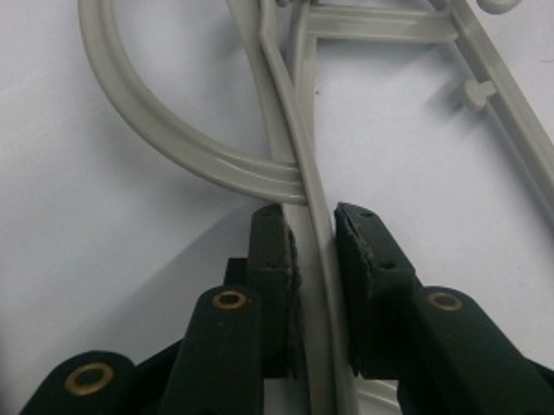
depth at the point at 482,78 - 14.0 cm
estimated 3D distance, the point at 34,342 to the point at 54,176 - 4.7 cm
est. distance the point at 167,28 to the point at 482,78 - 11.1 cm
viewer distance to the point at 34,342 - 10.2 cm
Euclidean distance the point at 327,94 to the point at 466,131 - 4.9 cm
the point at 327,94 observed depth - 13.5 cm
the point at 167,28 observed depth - 13.8 cm
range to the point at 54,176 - 11.7 cm
